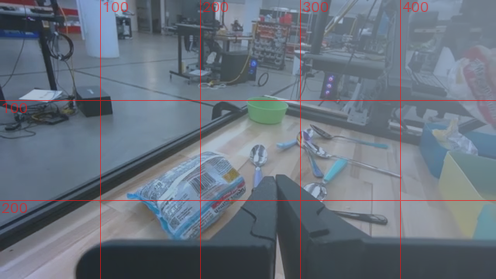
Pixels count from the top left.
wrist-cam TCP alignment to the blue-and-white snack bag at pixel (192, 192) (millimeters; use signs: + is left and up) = [80, -105]
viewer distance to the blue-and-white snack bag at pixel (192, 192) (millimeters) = 302
